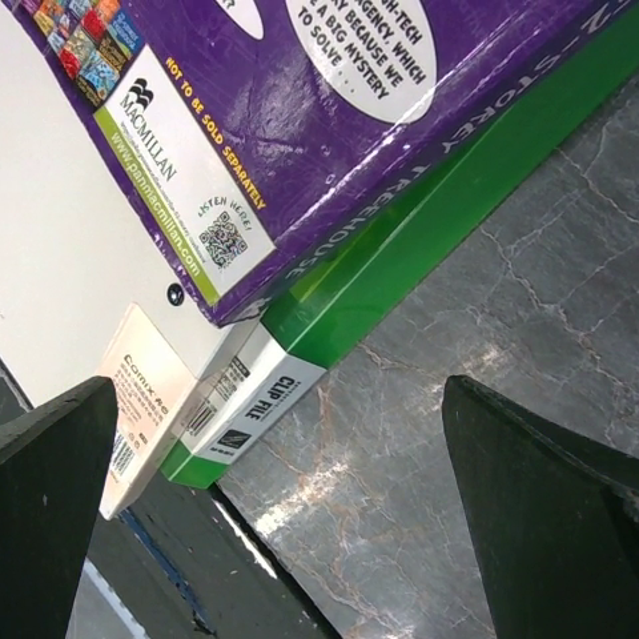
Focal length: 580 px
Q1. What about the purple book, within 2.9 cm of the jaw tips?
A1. No

